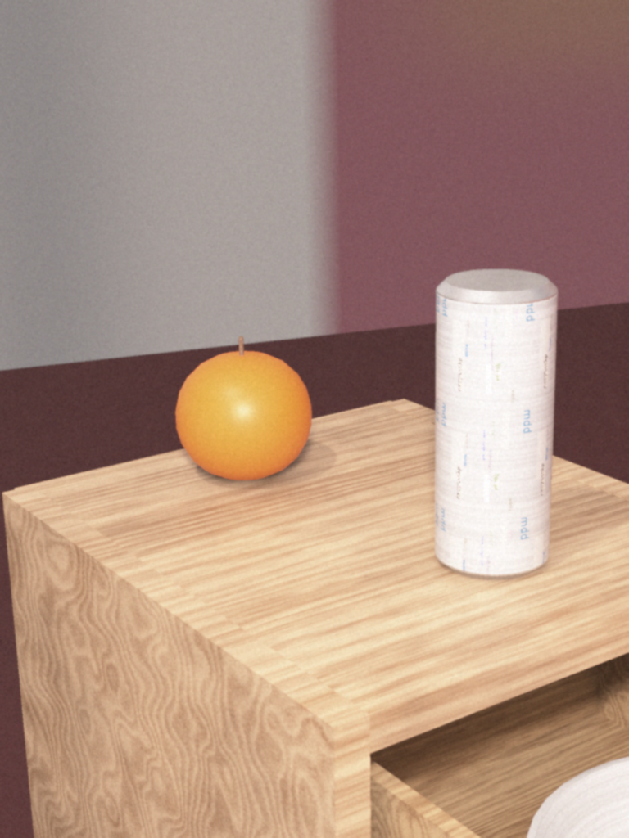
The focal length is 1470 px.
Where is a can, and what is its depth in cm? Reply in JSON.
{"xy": [494, 421], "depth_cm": 63.7}
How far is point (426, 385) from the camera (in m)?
4.938
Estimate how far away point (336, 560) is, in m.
0.690
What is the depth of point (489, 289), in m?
0.627
